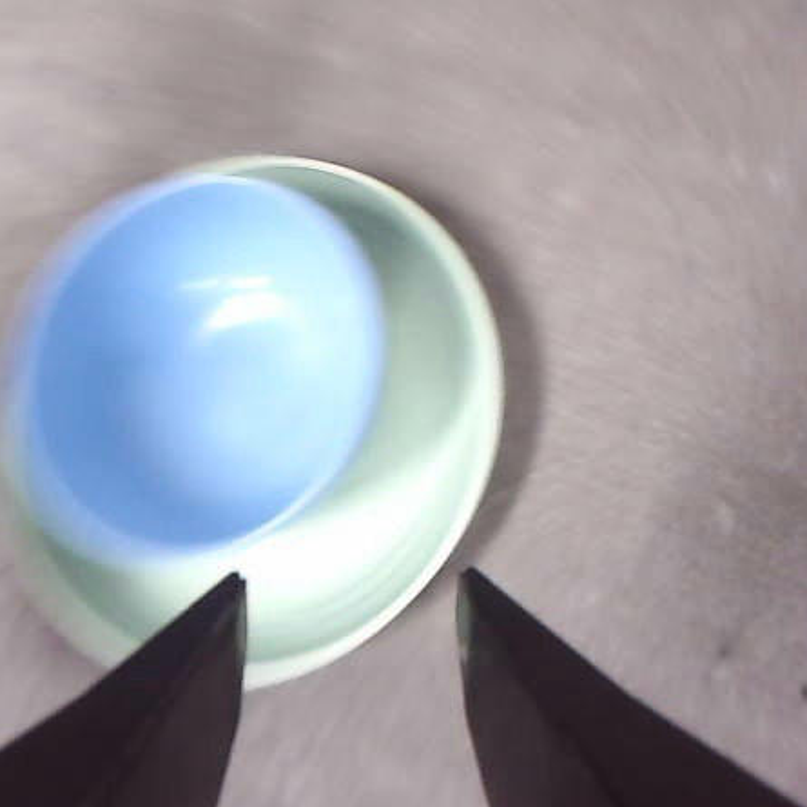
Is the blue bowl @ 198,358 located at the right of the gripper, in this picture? no
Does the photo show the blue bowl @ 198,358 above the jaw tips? yes
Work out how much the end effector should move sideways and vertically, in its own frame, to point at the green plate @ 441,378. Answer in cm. right: 3.3 cm and down: 2.6 cm
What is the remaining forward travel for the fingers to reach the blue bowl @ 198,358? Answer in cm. 20.3 cm
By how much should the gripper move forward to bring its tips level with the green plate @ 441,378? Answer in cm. 17.1 cm
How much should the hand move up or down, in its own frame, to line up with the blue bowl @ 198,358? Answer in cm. down: 2.9 cm
